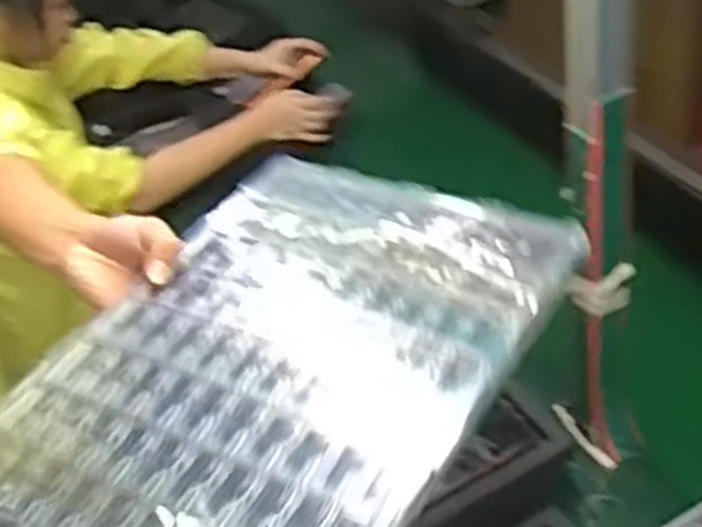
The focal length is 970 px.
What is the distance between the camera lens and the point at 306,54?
1.883m

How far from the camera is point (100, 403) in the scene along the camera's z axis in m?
0.701

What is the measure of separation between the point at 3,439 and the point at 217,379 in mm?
143

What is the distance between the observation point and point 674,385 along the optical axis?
4.734 feet

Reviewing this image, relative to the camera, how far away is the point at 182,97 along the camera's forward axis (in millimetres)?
2047

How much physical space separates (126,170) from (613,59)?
101.2 centimetres

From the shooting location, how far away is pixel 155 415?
68.0 centimetres

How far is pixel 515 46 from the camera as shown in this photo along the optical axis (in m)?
2.074

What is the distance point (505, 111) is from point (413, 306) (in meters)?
1.046

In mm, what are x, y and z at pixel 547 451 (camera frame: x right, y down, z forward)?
(220, 208, 1048)

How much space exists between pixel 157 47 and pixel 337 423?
1474 millimetres

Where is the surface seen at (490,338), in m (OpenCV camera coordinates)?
(0.101, 0.053, 0.677)

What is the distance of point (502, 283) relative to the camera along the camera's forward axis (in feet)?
2.326

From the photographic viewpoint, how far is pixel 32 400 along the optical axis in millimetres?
714

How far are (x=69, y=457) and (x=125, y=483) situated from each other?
49mm

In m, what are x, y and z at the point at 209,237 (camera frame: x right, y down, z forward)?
(-0.111, -0.020, 0.833)

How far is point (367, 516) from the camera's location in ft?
1.927

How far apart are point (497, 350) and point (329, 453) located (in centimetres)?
13.6
